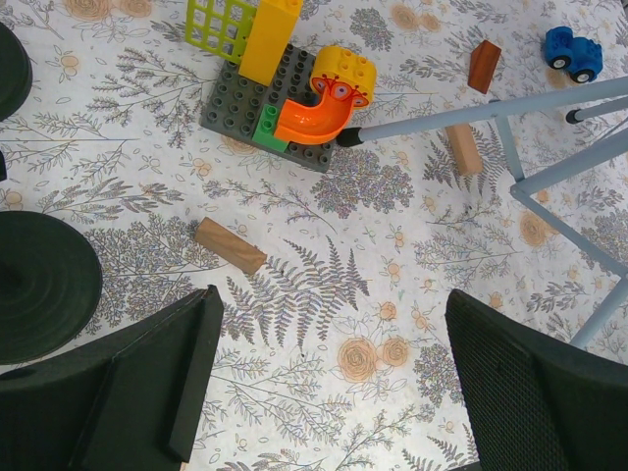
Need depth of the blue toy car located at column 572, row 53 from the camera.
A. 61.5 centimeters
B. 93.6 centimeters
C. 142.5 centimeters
A
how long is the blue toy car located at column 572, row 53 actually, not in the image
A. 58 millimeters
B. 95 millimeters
B
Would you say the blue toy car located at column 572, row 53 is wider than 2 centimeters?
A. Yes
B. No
A
